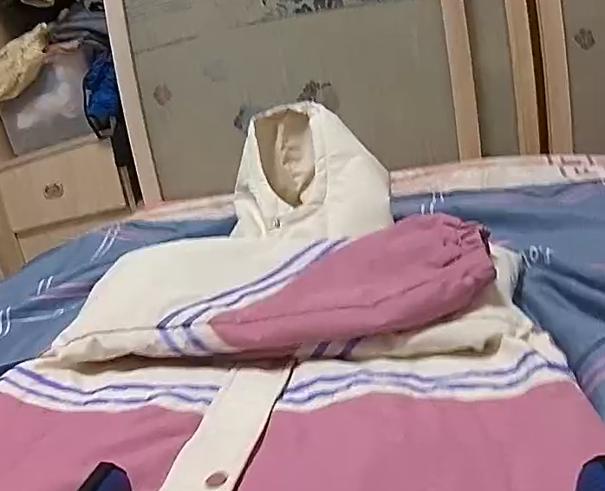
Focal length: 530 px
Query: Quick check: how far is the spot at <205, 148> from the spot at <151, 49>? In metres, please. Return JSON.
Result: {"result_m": 0.289}
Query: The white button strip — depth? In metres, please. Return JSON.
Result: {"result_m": 0.370}
